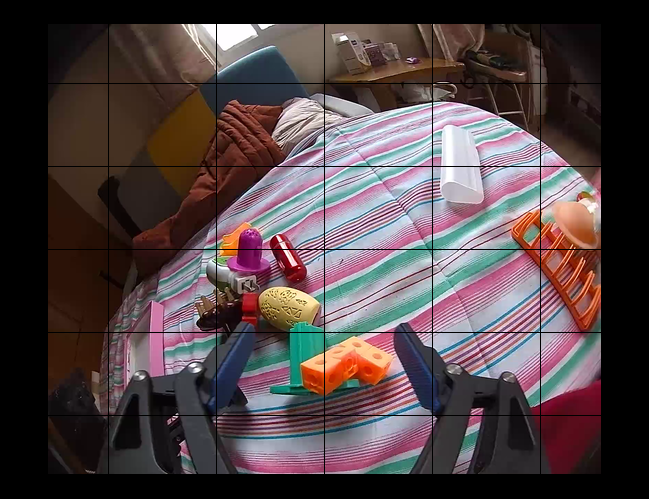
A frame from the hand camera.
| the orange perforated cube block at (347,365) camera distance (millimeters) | 132 |
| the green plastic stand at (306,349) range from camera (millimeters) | 157 |
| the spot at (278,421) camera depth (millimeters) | 161 |
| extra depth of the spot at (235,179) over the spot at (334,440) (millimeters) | 264 |
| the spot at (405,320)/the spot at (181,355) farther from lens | spot at (181,355) |
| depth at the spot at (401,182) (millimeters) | 250 |
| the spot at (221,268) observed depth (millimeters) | 240 |
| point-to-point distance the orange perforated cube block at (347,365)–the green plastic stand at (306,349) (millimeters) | 39 |
